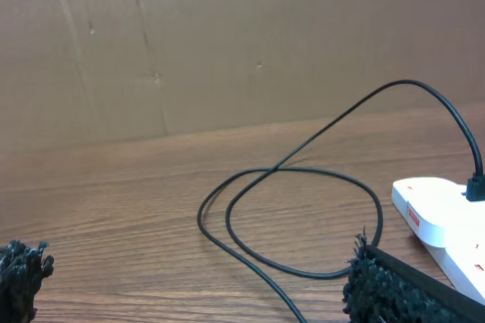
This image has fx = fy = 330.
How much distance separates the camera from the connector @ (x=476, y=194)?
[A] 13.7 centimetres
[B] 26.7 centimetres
[B]
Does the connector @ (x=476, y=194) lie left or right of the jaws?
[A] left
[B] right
[B]
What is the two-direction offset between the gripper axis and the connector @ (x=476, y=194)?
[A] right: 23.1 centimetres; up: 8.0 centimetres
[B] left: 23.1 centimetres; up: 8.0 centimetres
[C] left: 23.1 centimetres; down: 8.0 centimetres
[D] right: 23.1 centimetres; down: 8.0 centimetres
[D]
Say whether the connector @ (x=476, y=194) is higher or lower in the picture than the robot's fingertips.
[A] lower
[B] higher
[B]
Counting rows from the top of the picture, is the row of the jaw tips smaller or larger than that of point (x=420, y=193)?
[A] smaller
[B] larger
[B]
